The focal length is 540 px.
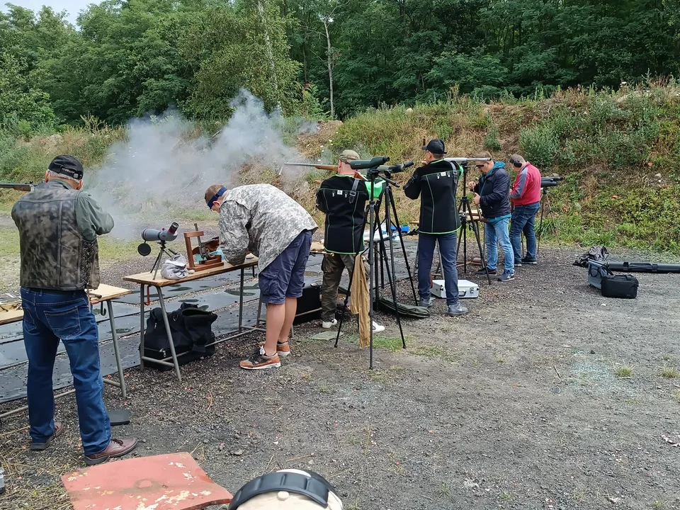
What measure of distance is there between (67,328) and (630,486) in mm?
3037

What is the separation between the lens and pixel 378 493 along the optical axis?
8.88 feet

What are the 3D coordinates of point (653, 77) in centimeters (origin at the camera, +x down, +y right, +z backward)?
(-614, 1085, -1877)

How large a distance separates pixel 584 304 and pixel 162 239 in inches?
181

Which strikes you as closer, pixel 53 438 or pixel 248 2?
pixel 53 438

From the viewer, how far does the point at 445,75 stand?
2216 centimetres

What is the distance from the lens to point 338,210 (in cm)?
505

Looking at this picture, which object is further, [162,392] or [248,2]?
[248,2]

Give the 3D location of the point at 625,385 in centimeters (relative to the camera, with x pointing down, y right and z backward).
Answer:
(95, 207, -392)

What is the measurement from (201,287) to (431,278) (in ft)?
9.82

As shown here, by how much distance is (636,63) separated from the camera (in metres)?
19.1

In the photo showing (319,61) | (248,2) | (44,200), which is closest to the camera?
(44,200)

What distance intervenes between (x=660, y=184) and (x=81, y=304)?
1101 cm

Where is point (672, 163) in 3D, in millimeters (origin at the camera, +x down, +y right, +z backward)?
(-1821, 6655, -10844)

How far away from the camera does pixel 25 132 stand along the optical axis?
23906 millimetres

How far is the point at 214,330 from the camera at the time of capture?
5.34 metres

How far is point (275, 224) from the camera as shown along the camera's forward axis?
417cm

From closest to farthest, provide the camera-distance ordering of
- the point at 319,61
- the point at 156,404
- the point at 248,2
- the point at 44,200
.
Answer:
the point at 44,200
the point at 156,404
the point at 248,2
the point at 319,61

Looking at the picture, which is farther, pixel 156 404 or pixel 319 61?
pixel 319 61

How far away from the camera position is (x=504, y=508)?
2555mm

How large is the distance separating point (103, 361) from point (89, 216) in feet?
6.65

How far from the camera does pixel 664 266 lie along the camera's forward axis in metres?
7.55

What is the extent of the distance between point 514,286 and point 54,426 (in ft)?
17.7
